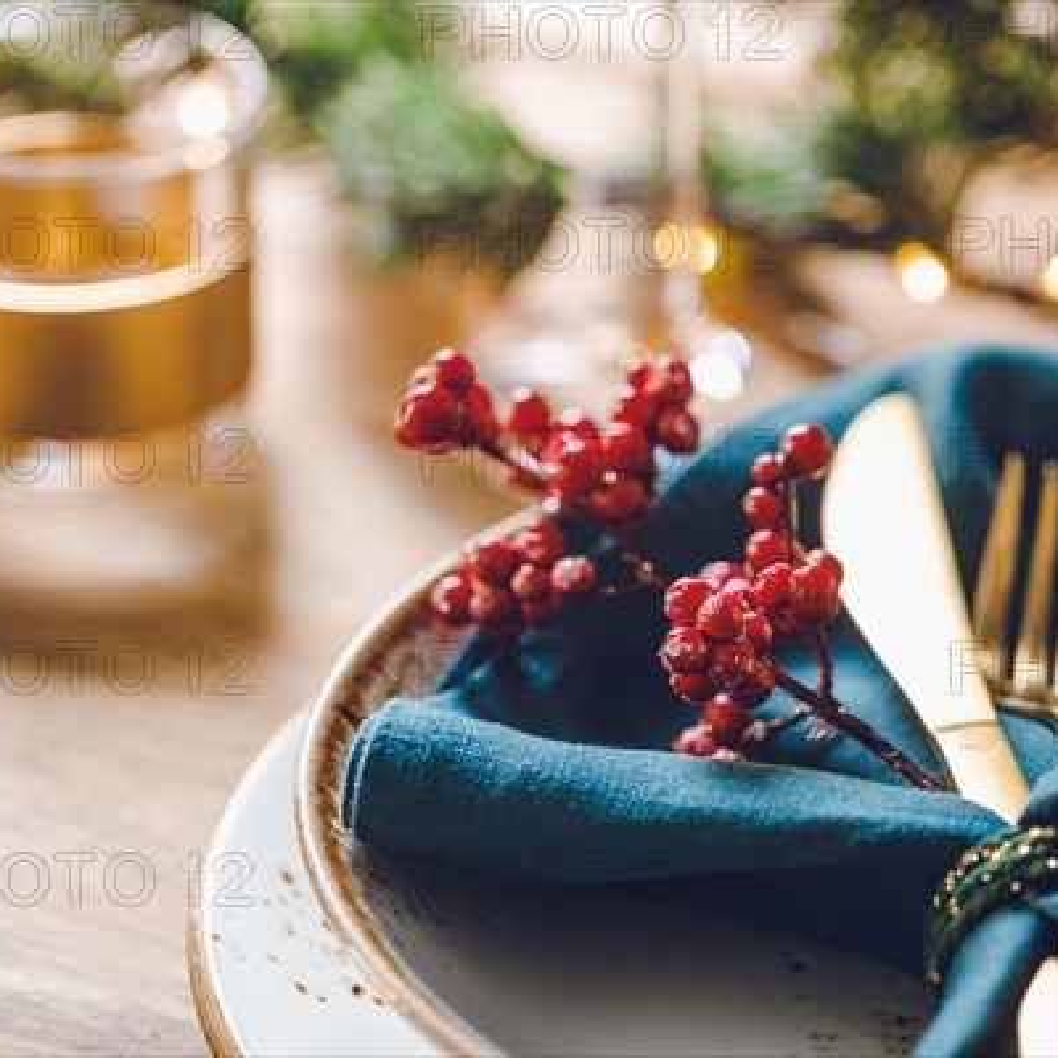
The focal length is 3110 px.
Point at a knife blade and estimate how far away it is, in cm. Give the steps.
Pixel: (913, 596)
Edge pixels: (855, 421), (1009, 818)
Size in the image = √((1009 − 855)² + (818 − 421)²) = 426 px
True size ≈ 9.1 cm
Distance from the camera = focal length × true size / size in the image = 3110 × 9.1 / 426 = 66.4 cm
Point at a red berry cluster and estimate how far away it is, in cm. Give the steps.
Pixel: (749, 601)
Edge pixels: (691, 752), (818, 427)
Size in the image = √((818 − 691)² + (752 − 427)²) = 349 px
True size ≈ 6.9 cm
Distance from the camera = focal length × true size / size in the image = 3110 × 6.9 / 349 = 61.5 cm
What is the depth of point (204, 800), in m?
0.730
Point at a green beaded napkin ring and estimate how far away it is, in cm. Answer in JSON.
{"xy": [1032, 874], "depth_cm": 57.4}
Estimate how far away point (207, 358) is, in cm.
84.9
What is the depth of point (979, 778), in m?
0.616
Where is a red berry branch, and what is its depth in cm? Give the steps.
Pixel: (622, 509)
Edge pixels: (411, 376), (940, 789)
Size in the image = √((940 − 411)² + (789 − 376)²) = 671 px
True size ≈ 14.3 cm
Distance from the camera = focal length × true size / size in the image = 3110 × 14.3 / 671 = 66.3 cm
